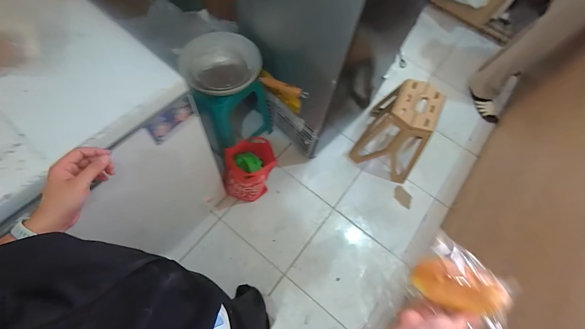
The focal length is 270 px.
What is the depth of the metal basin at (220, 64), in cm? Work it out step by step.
Edge pixels: (178, 63), (262, 63)
Real span ≈ 34.5 cm
Apparent span = 262 - 178 = 84 px
Distance from the camera = focal length * real span / apparent span = 270 * 34.5 / 84 = 110.9 cm
